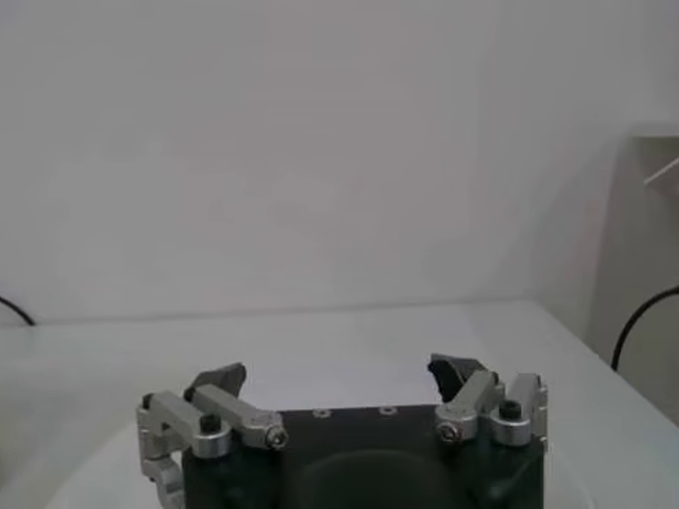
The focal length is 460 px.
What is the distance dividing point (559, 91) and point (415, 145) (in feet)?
0.570

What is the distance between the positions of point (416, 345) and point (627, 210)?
320 millimetres

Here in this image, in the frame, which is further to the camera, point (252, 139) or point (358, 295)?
point (358, 295)

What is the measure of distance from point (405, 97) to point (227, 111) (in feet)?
0.716

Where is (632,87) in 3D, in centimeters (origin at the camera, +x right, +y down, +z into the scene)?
(33.6, -19.1, 54.2)

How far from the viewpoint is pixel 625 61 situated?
53.5cm

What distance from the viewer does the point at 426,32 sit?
0.530 m

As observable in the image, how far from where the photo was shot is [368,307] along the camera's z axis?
2.075 ft

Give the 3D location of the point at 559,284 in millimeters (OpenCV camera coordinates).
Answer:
(289, 39, 614)

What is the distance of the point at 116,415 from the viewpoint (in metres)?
0.406

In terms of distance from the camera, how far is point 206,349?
1.765 ft

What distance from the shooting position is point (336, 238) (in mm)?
605

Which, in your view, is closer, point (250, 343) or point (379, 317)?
point (250, 343)

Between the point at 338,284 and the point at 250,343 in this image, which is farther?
the point at 338,284

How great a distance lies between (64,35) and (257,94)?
0.250 metres

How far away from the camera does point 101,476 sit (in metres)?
0.295

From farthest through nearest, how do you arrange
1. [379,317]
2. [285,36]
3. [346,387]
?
1. [379,317]
2. [285,36]
3. [346,387]

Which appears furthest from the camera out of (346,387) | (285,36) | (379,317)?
(379,317)

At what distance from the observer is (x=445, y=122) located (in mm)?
559

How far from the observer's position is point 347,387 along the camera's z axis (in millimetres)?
430

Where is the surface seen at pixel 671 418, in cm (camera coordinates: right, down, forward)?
(44.1, 21.8, 62.2)

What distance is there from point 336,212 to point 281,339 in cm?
17.7

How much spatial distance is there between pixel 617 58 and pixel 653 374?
0.398 m
